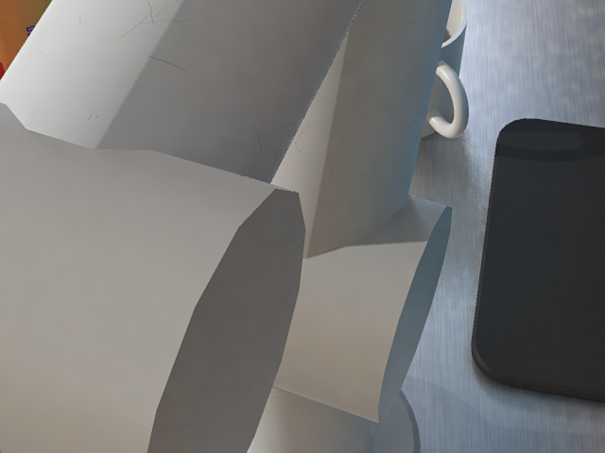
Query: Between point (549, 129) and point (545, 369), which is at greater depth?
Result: Point (549, 129).
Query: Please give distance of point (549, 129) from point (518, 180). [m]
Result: 0.054 m.
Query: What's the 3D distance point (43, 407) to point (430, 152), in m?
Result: 0.611 m.
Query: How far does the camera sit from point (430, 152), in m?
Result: 0.833 m.
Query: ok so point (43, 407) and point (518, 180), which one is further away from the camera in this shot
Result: Point (518, 180).
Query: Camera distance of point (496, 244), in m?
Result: 0.771 m.
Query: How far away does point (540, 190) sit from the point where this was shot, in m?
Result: 0.799 m.
